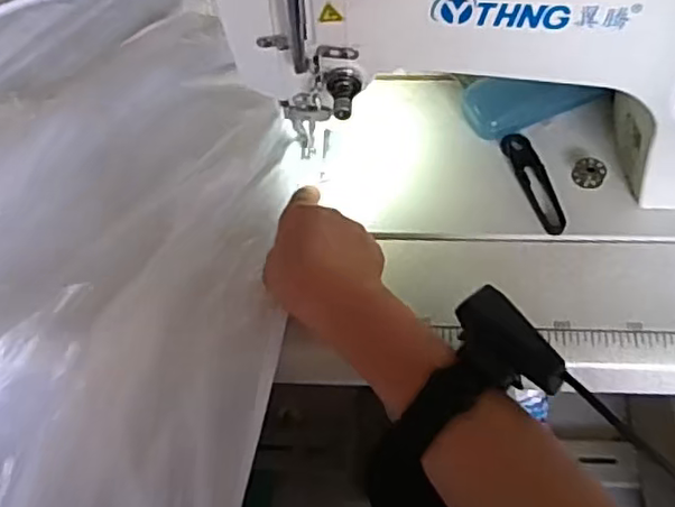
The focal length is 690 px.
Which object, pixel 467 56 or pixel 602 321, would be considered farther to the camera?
pixel 602 321

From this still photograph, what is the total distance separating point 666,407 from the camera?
1.11 meters

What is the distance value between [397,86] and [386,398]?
1.131 ft

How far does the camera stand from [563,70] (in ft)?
1.50

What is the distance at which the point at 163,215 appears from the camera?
55.4cm

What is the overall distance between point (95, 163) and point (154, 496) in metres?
0.30

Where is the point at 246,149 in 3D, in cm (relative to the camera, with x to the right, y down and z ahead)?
(-7.8, -8.8, 58.8)

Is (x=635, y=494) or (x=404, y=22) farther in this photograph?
(x=635, y=494)

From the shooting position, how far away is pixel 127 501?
478 mm

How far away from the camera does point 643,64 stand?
0.44m

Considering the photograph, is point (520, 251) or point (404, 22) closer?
point (404, 22)

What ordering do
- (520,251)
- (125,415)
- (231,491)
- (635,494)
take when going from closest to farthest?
(231,491)
(125,415)
(520,251)
(635,494)

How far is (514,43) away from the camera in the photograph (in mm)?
441

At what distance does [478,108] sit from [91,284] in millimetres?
351

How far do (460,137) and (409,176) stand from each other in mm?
61

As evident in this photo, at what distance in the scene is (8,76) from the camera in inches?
26.47

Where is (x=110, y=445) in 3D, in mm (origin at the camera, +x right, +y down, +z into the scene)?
(-162, 137, 495)

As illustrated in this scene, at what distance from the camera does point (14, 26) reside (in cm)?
71.4

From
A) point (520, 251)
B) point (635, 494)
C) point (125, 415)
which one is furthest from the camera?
point (635, 494)

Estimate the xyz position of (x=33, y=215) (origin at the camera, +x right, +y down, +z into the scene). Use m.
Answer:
(-0.258, -0.032, 0.587)

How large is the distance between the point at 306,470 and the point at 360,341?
2.659 ft

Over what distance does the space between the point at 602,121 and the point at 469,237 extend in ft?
0.56

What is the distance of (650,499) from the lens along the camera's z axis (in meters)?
1.16
